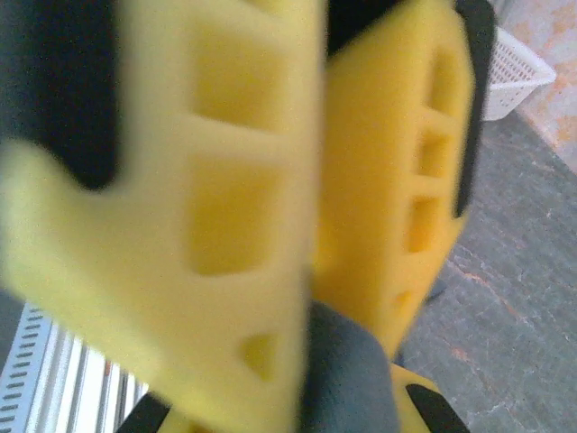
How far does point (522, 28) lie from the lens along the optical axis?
692 mm

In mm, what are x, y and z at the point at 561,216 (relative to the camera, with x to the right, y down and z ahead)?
(420, 4, 544)

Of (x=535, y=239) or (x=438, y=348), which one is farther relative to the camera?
(x=535, y=239)

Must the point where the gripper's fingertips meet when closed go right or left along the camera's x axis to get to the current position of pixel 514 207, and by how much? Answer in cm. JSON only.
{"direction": "right", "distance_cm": 35.1}

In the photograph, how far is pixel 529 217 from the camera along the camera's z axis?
54.1 centimetres

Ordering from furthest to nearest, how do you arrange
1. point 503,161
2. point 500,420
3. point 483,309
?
point 503,161 > point 483,309 > point 500,420

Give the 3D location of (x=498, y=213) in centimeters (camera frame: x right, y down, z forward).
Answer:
(32.1, 0.0, 54.6)

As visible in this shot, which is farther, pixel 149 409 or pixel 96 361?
pixel 96 361

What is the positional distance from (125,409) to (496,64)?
84.6 centimetres

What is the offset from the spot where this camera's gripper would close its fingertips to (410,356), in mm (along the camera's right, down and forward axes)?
(139, 133, 319)

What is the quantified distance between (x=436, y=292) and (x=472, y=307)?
1.85 inches

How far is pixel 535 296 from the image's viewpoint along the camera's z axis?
46.1cm

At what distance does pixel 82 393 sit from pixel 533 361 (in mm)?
515

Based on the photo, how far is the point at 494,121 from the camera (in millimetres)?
686

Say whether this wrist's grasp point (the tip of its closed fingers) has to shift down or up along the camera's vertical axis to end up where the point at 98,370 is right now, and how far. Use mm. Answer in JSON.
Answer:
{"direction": "down", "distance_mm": 142}

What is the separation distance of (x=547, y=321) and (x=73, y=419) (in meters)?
0.56

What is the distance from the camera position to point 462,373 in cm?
40.2

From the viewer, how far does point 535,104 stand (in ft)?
2.21

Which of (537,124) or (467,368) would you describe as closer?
(467,368)

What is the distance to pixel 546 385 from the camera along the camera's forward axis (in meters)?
0.40

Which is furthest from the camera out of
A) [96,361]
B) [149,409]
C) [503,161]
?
[503,161]

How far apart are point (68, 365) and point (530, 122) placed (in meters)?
0.85

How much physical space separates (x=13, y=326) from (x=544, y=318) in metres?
0.67

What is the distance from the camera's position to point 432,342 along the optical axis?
423 millimetres

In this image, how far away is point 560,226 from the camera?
0.53 m

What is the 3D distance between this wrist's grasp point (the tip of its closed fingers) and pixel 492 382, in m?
0.41

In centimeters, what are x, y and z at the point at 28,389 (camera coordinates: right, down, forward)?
(-29.0, 19.3, 38.4)
